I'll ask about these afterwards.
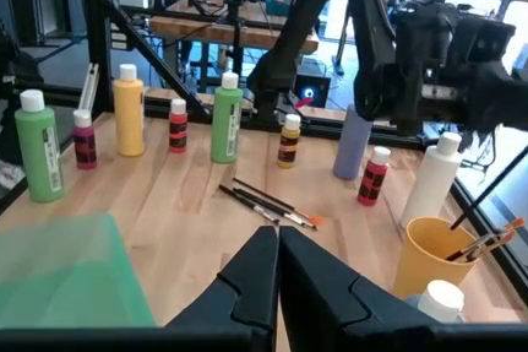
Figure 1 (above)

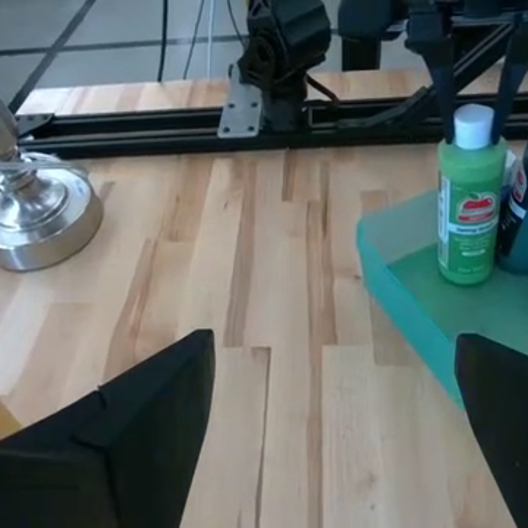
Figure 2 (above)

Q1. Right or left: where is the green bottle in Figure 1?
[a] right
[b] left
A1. [b] left

